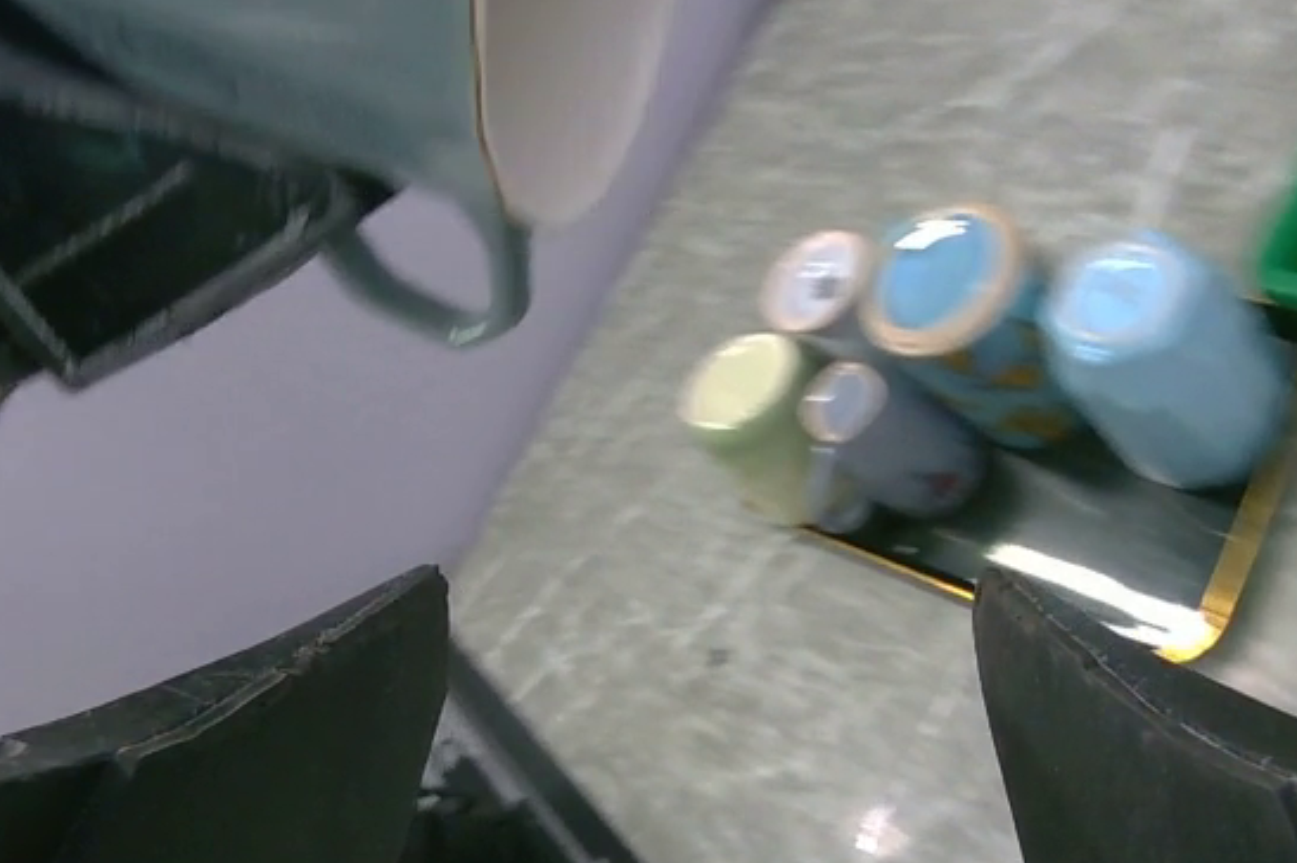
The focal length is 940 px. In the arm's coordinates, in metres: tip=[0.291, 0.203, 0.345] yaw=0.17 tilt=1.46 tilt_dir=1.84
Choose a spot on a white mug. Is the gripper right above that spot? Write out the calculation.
White mug: at (342, 34)
Going straight down, the gripper lands at: (1283, 857)
Gap right in the image ≈ -0.010 m
Gap up in the image ≈ 0.070 m
Image right, in the arm's axes = (cos(yaw), sin(yaw)) = (cos(0.17), sin(0.17)) = (0.986, 0.169)
Image up, in the arm's axes = (-sin(yaw), cos(yaw)) = (-0.169, 0.986)
Move = gap right × image right + gap up × image up = -0.010 × (0.986, 0.169) + 0.070 × (-0.169, 0.986) = (-0.022, 0.067) m
Target = tip + move = (0.291, 0.203) + (-0.022, 0.067) = (0.269, 0.270) m
Length of the move = √((-0.022)² + 0.067²) = 0.071 m
Lined up (within 0.02 m)? 0.071 ≥ 0.02, so no
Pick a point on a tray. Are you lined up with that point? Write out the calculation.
Tray: at (1139, 551)
Going straight down, the gripper lands at: (1283, 857)
Gap right in the image ≈ -0.026 m
Gap up in the image ≈ 0.140 m
Image right, in the arm's axes = (cos(yaw), sin(yaw)) = (cos(0.17), sin(0.17)) = (0.986, 0.169)
Image up, in the arm's axes = (-sin(yaw), cos(yaw)) = (-0.169, 0.986)
Move = gap right × image right + gap up × image up = -0.026 × (0.986, 0.169) + 0.140 × (-0.169, 0.986) = (-0.049, 0.134) m
Target = tip + move = (0.291, 0.203) + (-0.049, 0.134) = (0.242, 0.337) m
Length of the move = √((-0.049)² + 0.134²) = 0.143 m
Lined up (within 0.02 m)? 0.143 ≥ 0.02, so no
